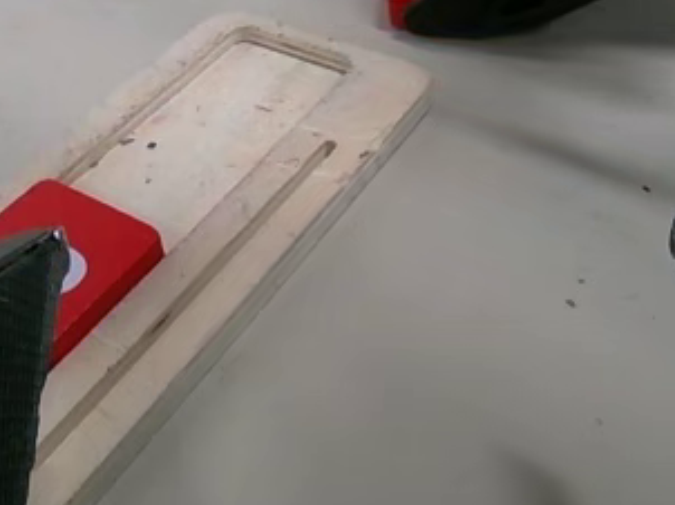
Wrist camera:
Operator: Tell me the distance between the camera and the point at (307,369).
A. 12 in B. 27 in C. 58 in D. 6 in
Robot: D
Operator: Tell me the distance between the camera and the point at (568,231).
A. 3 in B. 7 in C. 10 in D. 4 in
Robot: B
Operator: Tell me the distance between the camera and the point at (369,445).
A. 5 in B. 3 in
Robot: A
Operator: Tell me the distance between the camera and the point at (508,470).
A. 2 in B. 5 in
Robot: B
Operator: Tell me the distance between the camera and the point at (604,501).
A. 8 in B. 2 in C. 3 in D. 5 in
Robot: D
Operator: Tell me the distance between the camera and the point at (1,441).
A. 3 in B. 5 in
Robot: A
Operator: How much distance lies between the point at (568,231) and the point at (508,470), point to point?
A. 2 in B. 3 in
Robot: A
